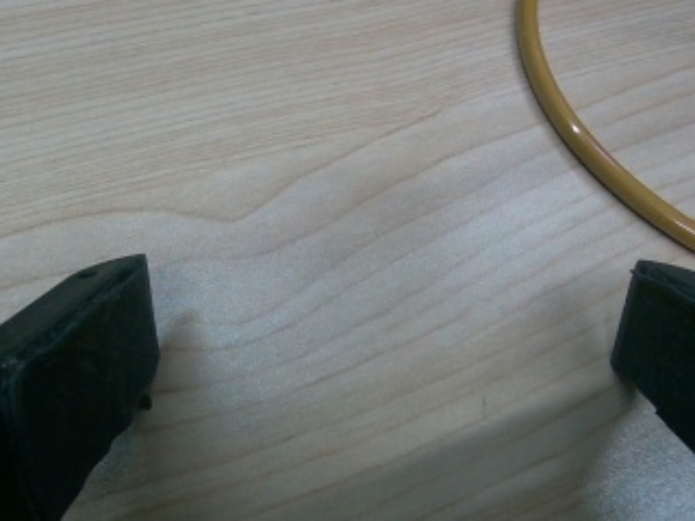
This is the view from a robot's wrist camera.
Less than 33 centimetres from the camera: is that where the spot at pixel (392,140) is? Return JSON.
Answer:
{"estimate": true}
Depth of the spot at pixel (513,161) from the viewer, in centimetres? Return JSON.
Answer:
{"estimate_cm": 13.8}
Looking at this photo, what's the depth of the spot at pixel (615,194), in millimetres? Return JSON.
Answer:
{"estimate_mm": 133}
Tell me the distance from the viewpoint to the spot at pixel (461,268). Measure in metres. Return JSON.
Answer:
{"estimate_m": 0.124}
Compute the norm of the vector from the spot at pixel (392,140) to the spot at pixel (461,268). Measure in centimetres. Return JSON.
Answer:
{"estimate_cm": 4.5}
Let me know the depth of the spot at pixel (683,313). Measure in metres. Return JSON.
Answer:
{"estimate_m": 0.075}
